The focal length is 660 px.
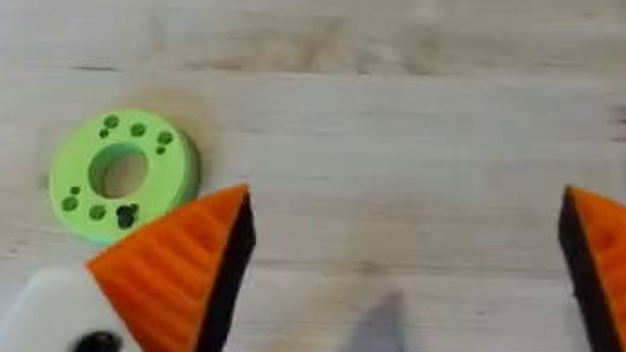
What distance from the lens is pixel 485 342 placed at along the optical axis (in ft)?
1.256

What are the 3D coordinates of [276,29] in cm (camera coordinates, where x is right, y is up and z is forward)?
(-2.5, 10.4, 47.9)

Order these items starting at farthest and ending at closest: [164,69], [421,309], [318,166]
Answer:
[164,69] → [318,166] → [421,309]

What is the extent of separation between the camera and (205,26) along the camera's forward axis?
0.488 metres

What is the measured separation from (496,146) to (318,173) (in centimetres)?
11.8

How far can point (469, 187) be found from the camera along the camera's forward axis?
41.7 cm

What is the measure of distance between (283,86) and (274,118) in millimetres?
25

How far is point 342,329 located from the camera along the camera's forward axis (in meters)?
0.398

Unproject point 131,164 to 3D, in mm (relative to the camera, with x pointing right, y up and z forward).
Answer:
(-117, 8, 452)

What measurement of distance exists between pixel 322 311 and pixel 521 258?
0.413ft

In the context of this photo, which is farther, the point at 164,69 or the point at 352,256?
the point at 164,69

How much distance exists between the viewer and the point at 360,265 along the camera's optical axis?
1.345 ft

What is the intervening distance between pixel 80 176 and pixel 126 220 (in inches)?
1.62

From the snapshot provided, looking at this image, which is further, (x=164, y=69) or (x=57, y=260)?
(x=164, y=69)

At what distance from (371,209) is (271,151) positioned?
0.078 meters

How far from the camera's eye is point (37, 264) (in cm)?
44.1

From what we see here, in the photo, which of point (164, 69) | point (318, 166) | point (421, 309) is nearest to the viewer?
point (421, 309)

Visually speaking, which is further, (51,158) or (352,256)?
(51,158)

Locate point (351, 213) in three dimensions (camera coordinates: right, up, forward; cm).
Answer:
(2.5, -2.4, 42.3)

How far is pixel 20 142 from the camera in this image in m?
0.474

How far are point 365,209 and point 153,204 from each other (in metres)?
0.131

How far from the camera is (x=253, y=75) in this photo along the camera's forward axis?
469 mm

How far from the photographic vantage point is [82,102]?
47.9 cm
